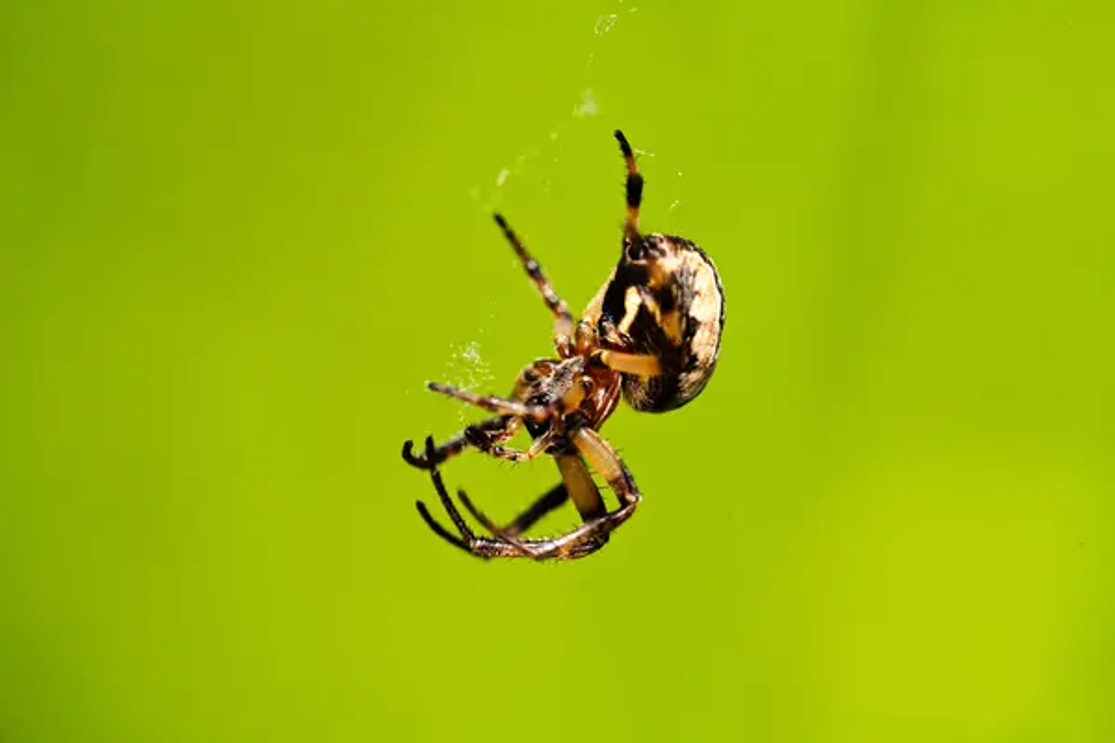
Q1. In the real world, how wide is the spider seen at 590,383 in meters? Tell me briefly.
A1. 0.010m wide.

Q2. I want to know how far the spider seen at 590,383 is from the camera. Answer in meters. Tell me briefly.
A2. Its depth is about 0.061m.

